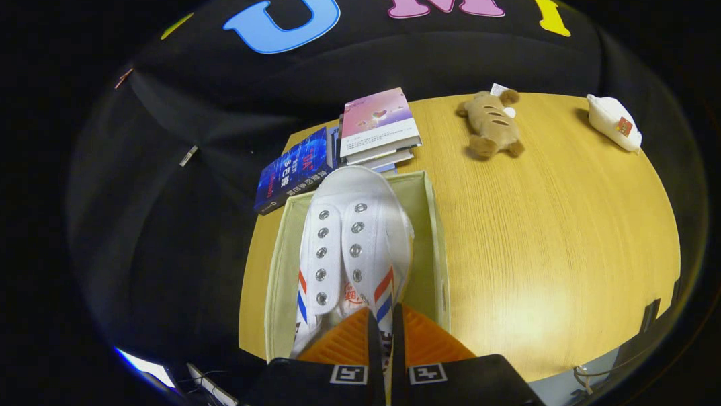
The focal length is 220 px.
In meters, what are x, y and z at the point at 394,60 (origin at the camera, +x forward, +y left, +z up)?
(0.512, -0.079, 0.481)

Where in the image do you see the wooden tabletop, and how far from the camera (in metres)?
[557,251], 0.240 metres

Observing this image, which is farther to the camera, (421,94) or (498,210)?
(421,94)

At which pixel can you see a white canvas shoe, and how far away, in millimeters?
(353,237), 145 millimeters

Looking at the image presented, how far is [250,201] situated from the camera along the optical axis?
3.224ft

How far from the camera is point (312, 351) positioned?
0.081 meters

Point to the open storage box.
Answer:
(433, 237)

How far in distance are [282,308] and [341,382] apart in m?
0.213

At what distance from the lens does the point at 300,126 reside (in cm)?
79.5

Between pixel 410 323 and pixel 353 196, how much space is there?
109 millimetres

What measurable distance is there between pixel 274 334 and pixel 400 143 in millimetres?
393

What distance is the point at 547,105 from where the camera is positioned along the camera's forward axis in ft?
1.337

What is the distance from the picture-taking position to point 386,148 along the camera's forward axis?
397 mm

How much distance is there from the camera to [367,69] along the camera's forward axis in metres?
0.548

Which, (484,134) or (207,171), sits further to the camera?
(207,171)

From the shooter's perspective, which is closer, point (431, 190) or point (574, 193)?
point (431, 190)

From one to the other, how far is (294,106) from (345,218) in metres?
0.711

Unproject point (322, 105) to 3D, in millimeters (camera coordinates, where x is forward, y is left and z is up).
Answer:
(690, 141, 388)

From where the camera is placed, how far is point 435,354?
0.072 metres

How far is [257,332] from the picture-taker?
1.292 ft
